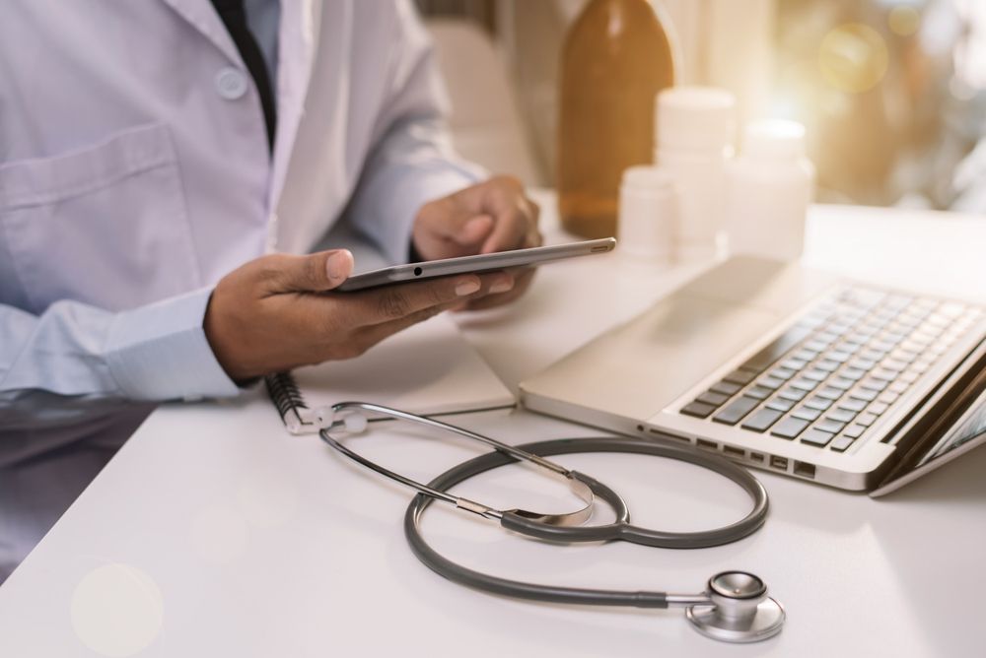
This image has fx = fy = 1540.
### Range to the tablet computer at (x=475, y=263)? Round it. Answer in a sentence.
Measured from the camera, the tablet computer at (x=475, y=263) is 90 centimetres away.

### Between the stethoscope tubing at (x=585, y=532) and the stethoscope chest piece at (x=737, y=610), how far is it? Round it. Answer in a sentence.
In the real scene, the stethoscope chest piece at (x=737, y=610) and the stethoscope tubing at (x=585, y=532) are separated by 10 centimetres, point to point.

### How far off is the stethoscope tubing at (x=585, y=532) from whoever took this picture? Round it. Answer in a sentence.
Along the camera's viewing axis, the stethoscope tubing at (x=585, y=532) is 83 centimetres out.

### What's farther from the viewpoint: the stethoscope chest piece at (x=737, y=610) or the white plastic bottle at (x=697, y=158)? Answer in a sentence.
For the stethoscope chest piece at (x=737, y=610) versus the white plastic bottle at (x=697, y=158), the deeper object is the white plastic bottle.

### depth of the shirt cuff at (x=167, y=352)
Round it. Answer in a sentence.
The estimated depth of the shirt cuff at (x=167, y=352) from the camera is 100 centimetres.

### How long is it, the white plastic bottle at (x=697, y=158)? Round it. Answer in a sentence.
Tip to tip, the white plastic bottle at (x=697, y=158) measures about 15 centimetres.

